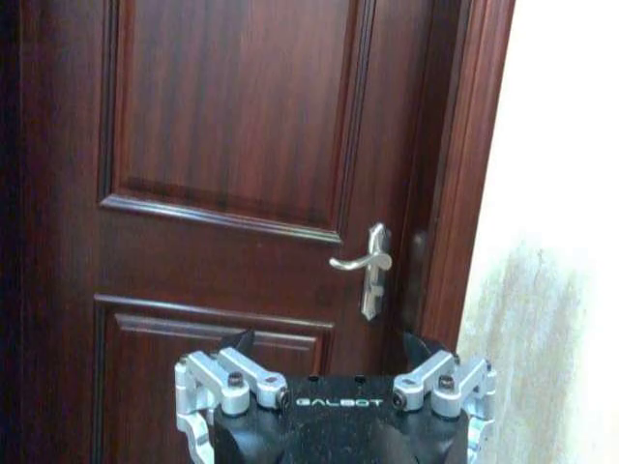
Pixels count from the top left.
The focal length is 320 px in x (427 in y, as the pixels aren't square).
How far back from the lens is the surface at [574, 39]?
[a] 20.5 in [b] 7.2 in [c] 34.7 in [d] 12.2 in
a

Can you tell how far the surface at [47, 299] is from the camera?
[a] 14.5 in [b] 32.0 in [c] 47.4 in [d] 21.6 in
d

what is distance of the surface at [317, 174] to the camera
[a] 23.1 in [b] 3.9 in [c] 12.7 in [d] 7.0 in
a

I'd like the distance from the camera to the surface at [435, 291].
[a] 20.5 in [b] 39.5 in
a

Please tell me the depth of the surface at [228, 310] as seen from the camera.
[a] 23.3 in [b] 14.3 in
a

